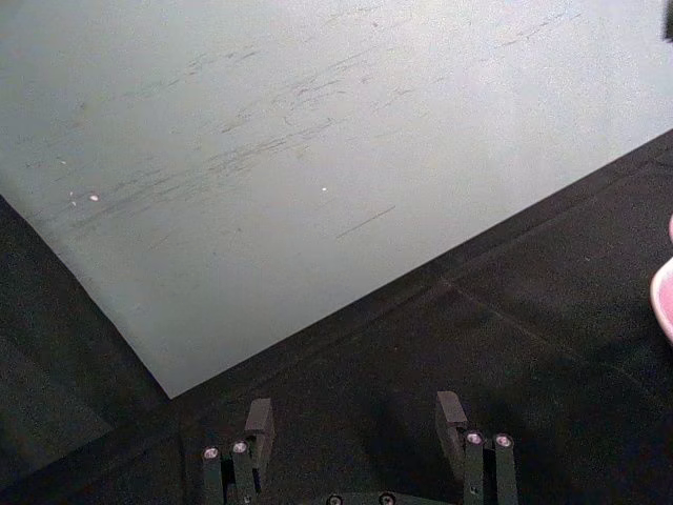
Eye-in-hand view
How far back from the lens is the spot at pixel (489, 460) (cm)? It's 14.5 centimetres away.
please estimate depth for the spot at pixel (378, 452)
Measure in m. Estimated at 0.286 metres.
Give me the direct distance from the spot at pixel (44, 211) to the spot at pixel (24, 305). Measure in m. I get 0.135 metres.
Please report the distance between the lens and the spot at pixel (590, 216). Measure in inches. The spot at pixel (590, 216) sits about 16.7 inches away.
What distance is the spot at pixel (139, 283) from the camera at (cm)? It's 66.2 centimetres away.
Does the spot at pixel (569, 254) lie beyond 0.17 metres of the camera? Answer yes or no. yes
